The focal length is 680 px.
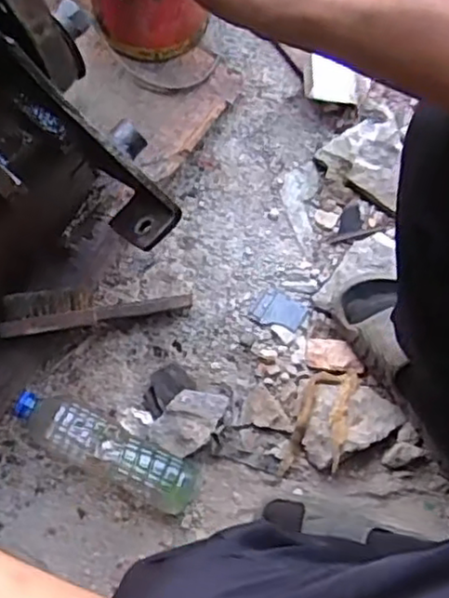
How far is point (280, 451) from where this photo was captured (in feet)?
2.681

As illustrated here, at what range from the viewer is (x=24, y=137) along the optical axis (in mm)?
605

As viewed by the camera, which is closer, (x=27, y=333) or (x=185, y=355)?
(x=27, y=333)

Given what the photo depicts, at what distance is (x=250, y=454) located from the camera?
0.816 m

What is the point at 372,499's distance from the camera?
2.639 ft

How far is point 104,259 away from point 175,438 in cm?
23.4

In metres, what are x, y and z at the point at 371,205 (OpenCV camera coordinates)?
(0.186, -0.119, 0.863)

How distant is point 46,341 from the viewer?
2.630ft

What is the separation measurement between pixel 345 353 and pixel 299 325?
66 millimetres

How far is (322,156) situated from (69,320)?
0.375 metres

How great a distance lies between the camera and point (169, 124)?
84.5 centimetres

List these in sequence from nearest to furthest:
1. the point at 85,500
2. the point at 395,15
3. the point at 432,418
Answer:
the point at 395,15
the point at 432,418
the point at 85,500

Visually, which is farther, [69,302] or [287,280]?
[287,280]

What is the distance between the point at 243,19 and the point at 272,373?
20.97 inches

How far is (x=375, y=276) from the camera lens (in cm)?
81.0

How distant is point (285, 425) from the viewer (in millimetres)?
816

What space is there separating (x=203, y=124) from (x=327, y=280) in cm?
25.0

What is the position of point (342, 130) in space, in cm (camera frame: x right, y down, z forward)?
(15.0, -21.3, 86.4)

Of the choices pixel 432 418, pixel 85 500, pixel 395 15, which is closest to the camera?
pixel 395 15

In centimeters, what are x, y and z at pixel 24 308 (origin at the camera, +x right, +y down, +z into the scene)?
(-22.6, 1.1, 76.6)

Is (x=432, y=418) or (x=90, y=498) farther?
(x=90, y=498)

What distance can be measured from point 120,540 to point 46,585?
1.501 feet

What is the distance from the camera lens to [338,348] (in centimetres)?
83.4
